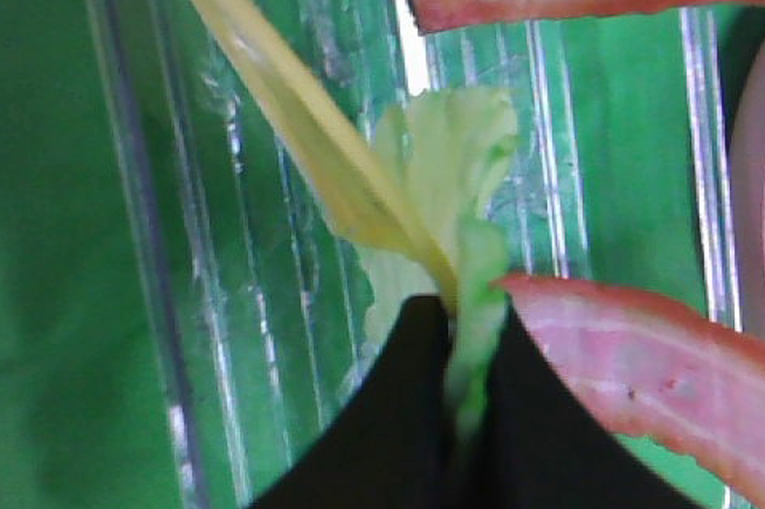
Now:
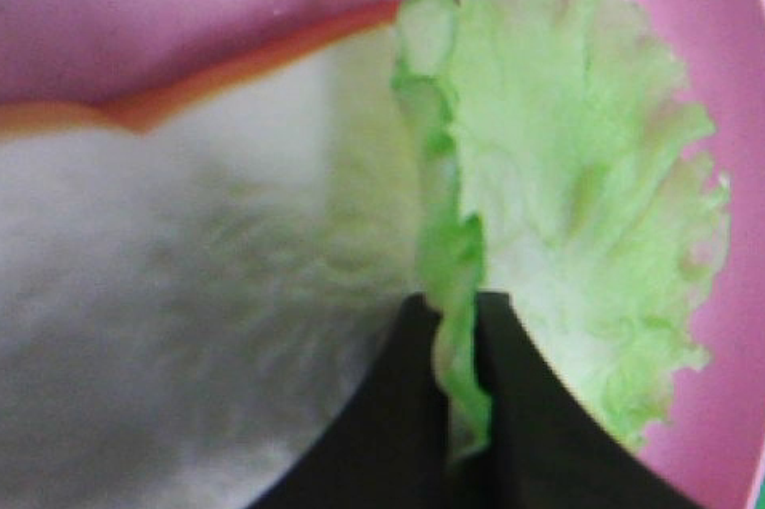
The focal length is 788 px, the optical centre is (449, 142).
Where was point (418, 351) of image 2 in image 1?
on the gripper
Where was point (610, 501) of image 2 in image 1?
on the gripper
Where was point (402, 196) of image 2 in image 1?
out of view
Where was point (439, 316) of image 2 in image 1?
on the gripper
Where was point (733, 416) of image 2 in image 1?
out of view
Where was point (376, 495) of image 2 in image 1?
on the gripper
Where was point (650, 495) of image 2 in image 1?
on the gripper
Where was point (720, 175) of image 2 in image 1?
out of view
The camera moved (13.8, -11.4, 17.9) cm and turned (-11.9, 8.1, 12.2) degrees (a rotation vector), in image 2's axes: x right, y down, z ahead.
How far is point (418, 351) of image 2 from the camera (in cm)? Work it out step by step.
Match in image 1: it moves with the camera, so can't triangulate
Depth ≈ 9.8 cm
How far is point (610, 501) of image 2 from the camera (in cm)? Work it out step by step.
Match in image 1: it moves with the camera, so can't triangulate
Depth ≈ 6.7 cm
